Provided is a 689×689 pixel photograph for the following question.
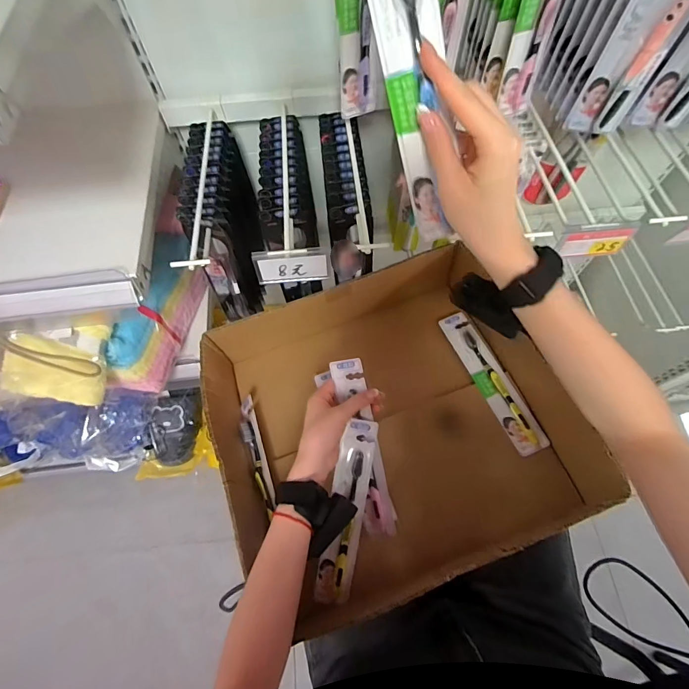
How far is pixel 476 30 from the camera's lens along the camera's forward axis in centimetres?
45.9

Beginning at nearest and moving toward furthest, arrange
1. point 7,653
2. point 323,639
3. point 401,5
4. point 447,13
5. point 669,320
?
point 401,5 < point 447,13 < point 323,639 < point 669,320 < point 7,653

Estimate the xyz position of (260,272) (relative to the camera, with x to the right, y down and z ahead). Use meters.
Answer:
(-0.090, -0.076, 0.420)

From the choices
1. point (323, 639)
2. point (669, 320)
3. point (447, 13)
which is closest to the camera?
point (447, 13)

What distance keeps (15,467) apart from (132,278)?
85.8cm

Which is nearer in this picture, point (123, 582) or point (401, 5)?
point (401, 5)

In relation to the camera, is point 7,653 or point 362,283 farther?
point 7,653

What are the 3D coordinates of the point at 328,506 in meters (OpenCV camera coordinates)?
(-0.017, 0.181, 0.442)

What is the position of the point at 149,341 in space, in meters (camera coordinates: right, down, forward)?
(-0.271, -0.004, 0.551)

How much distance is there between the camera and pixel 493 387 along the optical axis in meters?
0.57

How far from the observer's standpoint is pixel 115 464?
945 millimetres

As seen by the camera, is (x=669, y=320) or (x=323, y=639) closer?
(x=323, y=639)

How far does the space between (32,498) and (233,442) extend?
1.01 meters

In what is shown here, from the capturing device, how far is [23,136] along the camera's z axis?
47.7cm

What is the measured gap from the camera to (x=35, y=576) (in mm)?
1144

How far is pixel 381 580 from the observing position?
1.630 feet

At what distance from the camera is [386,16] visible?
26.2 cm

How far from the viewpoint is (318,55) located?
0.50 metres

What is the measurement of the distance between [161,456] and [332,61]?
2.815ft

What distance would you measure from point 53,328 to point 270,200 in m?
0.31

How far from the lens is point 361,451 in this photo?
490mm

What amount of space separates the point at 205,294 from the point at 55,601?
1140 millimetres

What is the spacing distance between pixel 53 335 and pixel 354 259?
0.39m
